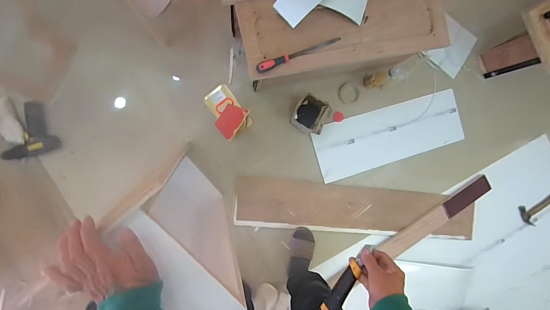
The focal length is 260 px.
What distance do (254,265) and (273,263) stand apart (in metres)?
0.077

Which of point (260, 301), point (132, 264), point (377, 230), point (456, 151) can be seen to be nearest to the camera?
point (132, 264)

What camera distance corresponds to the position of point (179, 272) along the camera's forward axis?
421mm

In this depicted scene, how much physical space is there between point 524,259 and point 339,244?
0.971m

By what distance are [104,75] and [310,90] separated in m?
0.791

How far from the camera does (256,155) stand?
1.095m

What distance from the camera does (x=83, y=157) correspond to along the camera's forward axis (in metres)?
0.989

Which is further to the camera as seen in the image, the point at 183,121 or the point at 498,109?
the point at 498,109

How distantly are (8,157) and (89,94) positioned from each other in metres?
0.357

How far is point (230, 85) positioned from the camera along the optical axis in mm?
1065

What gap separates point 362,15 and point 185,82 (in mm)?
681

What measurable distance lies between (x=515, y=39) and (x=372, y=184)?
80.4 cm

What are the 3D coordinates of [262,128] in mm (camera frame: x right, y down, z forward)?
(-50, -110, 1083)

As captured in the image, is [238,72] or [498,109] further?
[498,109]

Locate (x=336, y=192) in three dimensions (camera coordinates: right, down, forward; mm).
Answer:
(269, 163, 1137)

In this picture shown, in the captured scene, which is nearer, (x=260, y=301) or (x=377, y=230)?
(x=260, y=301)

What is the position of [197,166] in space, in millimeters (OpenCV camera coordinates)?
(-316, 45, 1067)

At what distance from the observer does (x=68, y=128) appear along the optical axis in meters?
0.978

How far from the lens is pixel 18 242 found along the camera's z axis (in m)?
0.992

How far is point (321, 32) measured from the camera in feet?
2.742

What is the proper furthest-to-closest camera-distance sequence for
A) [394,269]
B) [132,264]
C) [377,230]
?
1. [377,230]
2. [394,269]
3. [132,264]

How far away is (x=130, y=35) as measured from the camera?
94.5cm

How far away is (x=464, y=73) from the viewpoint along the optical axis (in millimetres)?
1218
